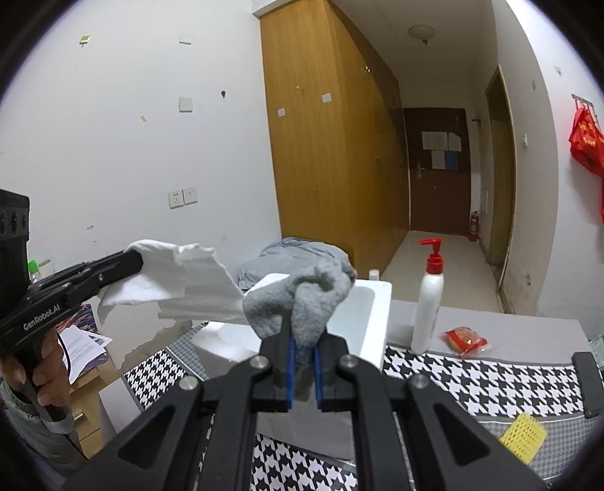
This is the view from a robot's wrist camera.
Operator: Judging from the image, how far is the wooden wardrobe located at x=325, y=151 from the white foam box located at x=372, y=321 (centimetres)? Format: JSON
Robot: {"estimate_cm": 135.4}
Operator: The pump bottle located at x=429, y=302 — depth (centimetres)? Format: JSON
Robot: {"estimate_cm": 30.6}
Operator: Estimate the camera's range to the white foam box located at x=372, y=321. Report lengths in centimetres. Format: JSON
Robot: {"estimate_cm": 21.0}
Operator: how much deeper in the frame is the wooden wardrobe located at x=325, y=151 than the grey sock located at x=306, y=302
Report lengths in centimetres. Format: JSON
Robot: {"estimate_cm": 125.5}
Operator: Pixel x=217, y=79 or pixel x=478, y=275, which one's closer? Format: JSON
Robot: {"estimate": "pixel x=217, y=79"}
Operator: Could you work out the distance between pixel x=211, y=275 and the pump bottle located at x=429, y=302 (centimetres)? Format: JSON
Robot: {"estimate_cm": 30.0}
